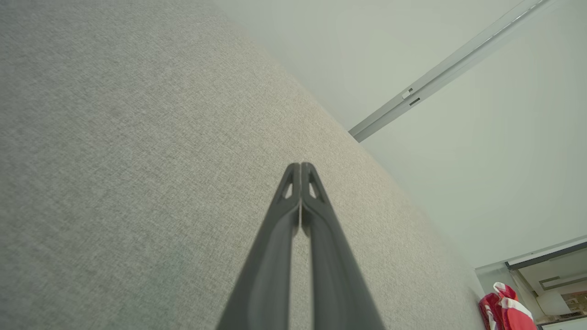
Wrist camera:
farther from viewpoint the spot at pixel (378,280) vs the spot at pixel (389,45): spot at pixel (389,45)
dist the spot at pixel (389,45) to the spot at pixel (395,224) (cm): 53.9
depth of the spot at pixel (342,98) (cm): 76.7
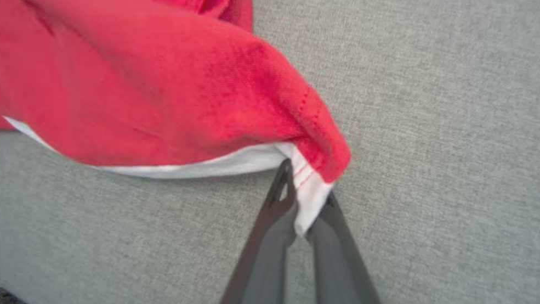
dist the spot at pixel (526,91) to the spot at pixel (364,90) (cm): 7.6
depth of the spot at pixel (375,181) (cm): 11.7
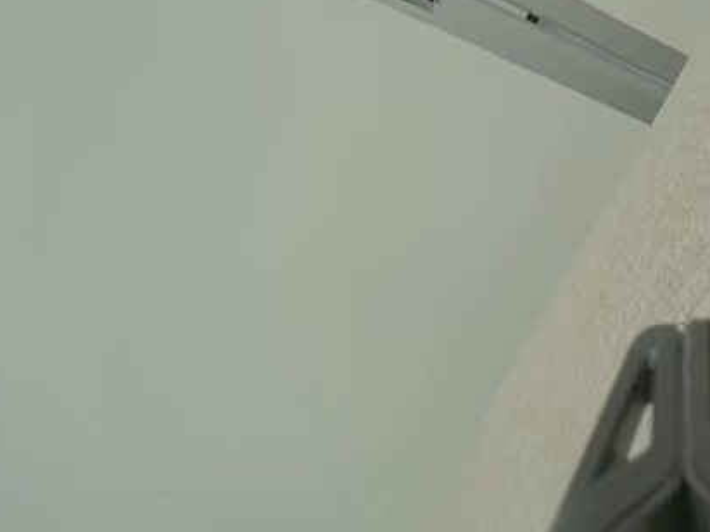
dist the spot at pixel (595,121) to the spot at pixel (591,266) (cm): 38.5
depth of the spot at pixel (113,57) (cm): 81.0
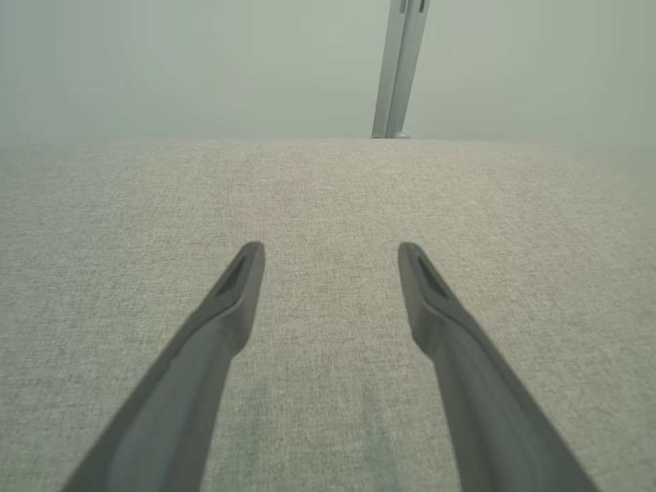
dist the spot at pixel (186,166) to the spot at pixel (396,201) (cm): 18.6
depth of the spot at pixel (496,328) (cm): 17.6
